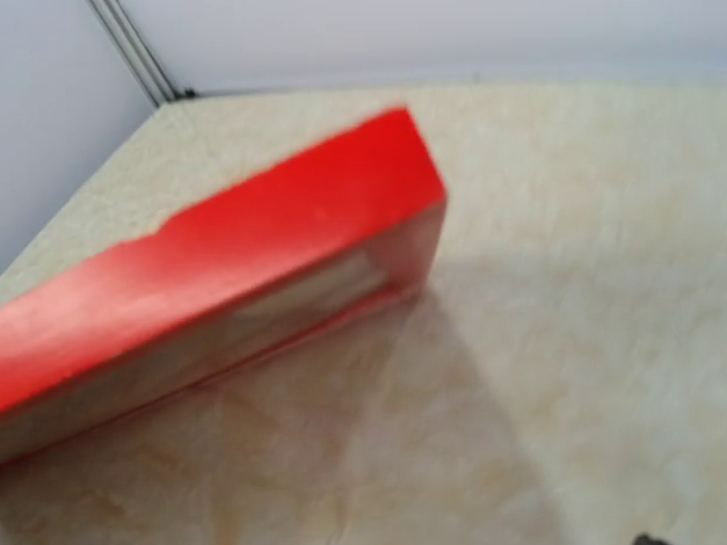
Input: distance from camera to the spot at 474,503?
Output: About 31.3 cm from the camera.
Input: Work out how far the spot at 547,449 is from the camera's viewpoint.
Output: The depth is 31.9 cm.
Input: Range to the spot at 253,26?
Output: Its depth is about 73.2 cm.
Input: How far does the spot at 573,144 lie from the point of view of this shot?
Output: 48.4 cm from the camera.
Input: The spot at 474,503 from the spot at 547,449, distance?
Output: I get 5.1 cm.
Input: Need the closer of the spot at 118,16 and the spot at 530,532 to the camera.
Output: The spot at 530,532 is in front.
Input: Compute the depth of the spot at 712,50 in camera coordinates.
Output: Depth: 47.9 cm.
